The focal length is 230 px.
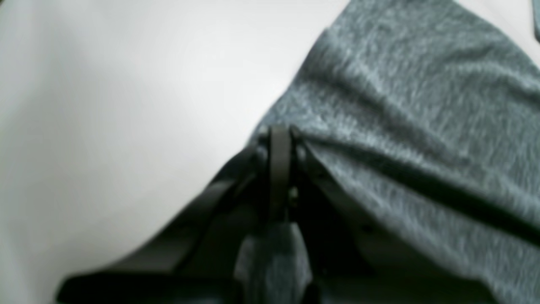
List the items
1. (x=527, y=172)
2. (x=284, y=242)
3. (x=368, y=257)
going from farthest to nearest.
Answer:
(x=527, y=172) > (x=284, y=242) > (x=368, y=257)

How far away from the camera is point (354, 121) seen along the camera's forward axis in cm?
12.9

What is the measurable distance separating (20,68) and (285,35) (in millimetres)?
156

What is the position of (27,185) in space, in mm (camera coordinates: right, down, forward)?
(-125, 16, 114)

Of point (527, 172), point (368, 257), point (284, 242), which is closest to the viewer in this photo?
point (368, 257)

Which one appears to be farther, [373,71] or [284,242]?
[373,71]

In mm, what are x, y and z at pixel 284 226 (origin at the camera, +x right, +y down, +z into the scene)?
(5, 35, 110)

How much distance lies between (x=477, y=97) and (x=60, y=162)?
0.246 meters

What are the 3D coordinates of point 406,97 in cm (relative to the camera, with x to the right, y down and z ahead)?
(8.2, -3.5, 14.1)

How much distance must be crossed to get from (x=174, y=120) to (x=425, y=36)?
0.558ft

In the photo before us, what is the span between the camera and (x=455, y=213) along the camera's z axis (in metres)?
0.123

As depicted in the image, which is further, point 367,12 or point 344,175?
point 367,12

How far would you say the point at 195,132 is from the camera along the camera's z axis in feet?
0.411

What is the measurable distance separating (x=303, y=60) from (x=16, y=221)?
0.172 metres

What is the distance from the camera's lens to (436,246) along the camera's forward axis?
0.119 m

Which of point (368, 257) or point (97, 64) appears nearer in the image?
point (368, 257)

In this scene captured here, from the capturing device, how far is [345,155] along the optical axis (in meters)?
0.123

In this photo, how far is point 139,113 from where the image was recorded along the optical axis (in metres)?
0.126

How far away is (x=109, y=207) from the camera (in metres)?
0.113

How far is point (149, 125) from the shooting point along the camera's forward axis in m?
0.125

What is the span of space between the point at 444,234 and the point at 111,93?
0.198m

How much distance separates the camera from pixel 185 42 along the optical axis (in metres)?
0.139

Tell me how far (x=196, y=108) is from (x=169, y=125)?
1.7 centimetres
